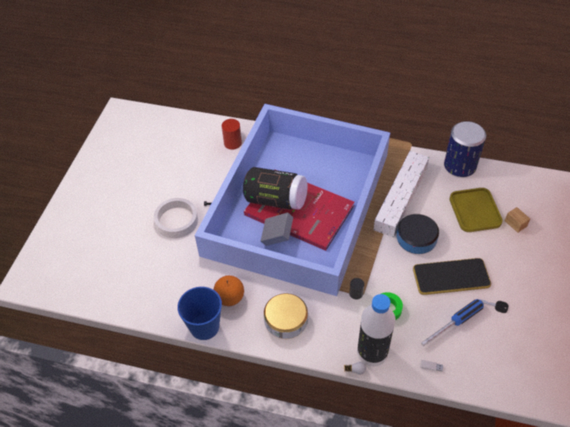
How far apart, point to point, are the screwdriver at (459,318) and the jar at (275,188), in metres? ~0.45 meters
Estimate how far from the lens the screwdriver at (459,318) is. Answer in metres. ~1.30 meters
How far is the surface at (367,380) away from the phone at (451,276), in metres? ~0.28 meters
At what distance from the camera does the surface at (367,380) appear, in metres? ~1.25 meters
